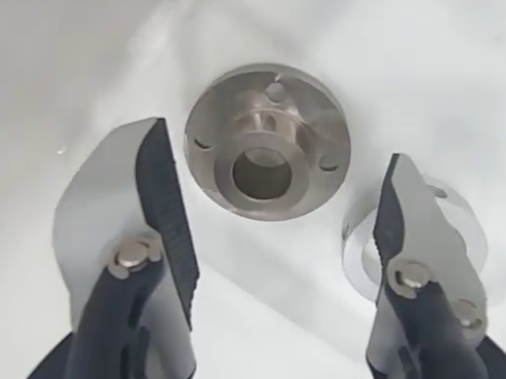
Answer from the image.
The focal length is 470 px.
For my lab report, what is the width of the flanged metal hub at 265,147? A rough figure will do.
approx. 0.05 meters

